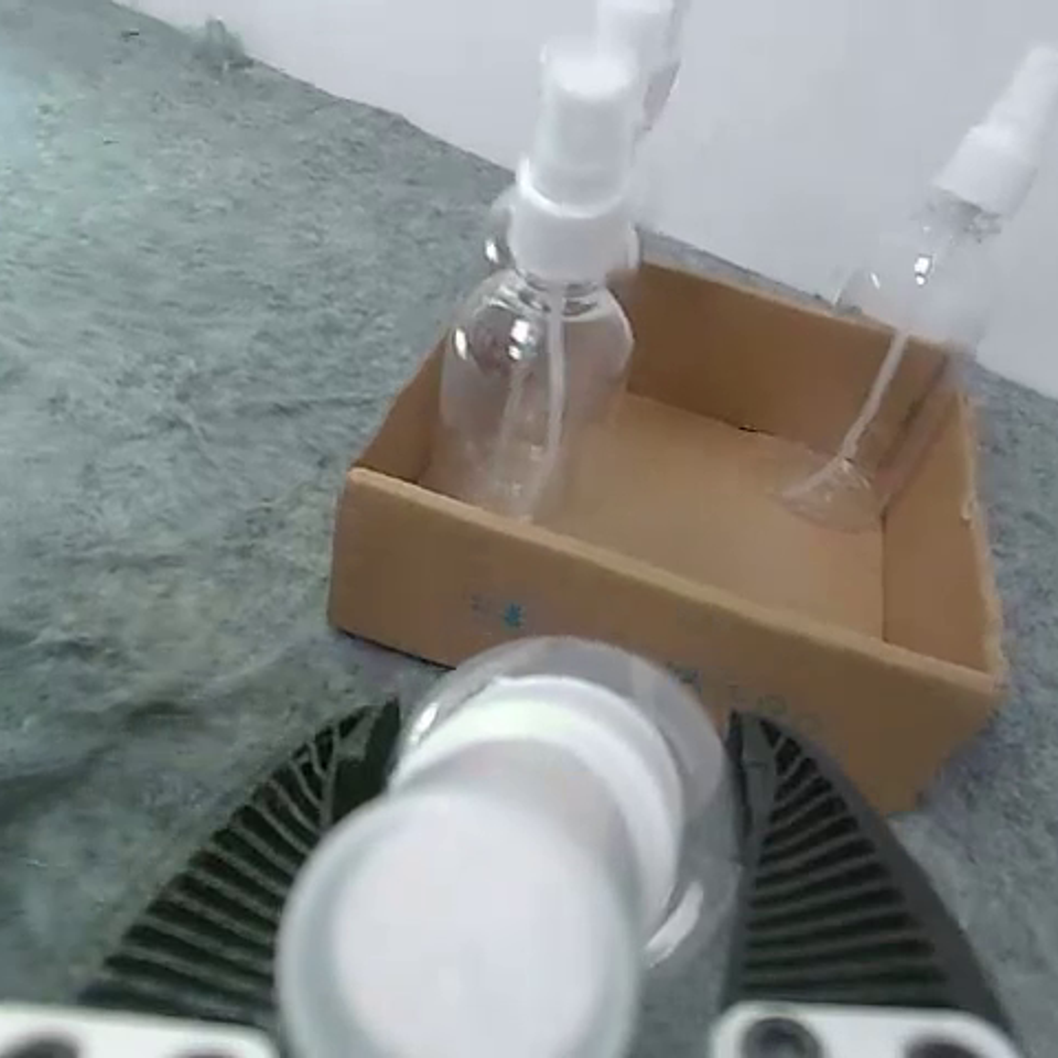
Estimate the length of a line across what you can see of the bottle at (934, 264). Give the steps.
True size ≈ 15.6 cm
Endpoints: (811, 516), (1042, 45)
Size in the image = √((1042 - 811)² + (516 - 45)²) = 525 px
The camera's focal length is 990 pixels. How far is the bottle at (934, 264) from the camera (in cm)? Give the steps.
Distance from the camera = focal length · true size / size in the image = 990 · 15.6 / 525 = 29.4 cm
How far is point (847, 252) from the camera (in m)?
0.472
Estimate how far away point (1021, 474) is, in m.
0.405
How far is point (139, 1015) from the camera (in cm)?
7.6
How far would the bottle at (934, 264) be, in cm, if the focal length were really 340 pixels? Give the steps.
Distance from the camera = focal length · true size / size in the image = 340 · 15.6 / 525 = 10.1 cm
